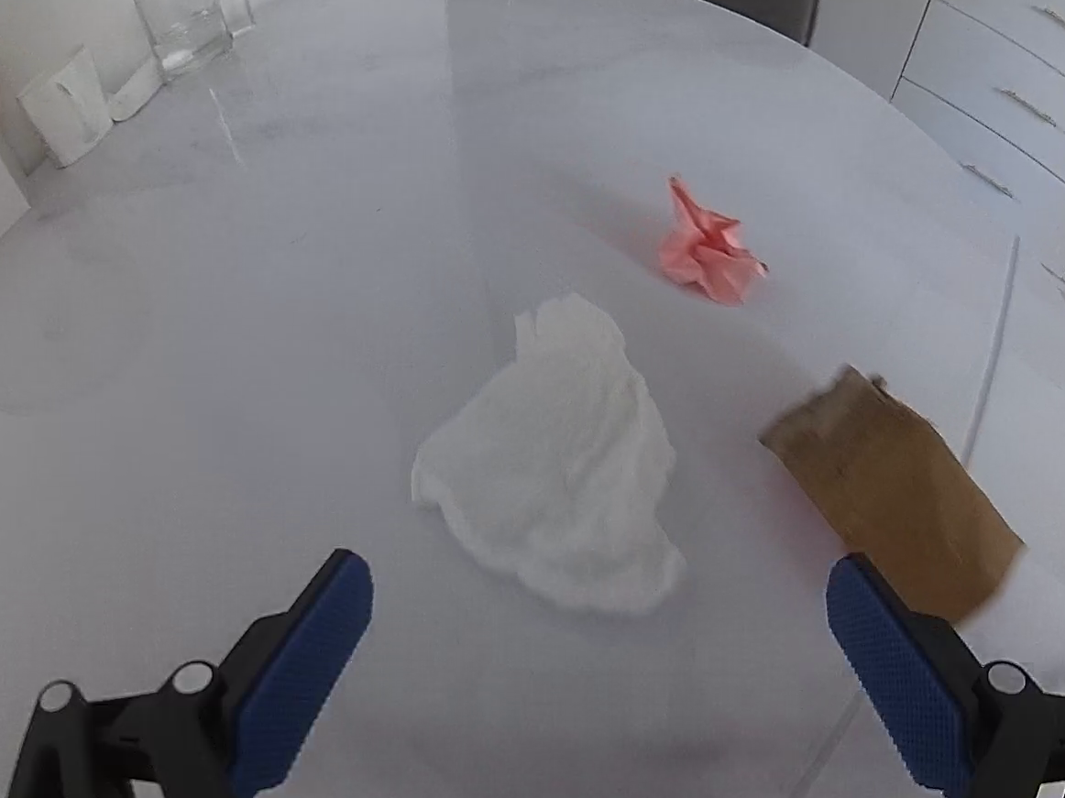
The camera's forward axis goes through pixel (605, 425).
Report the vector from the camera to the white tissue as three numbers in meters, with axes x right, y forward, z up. (-0.015, 0.189, -0.015)
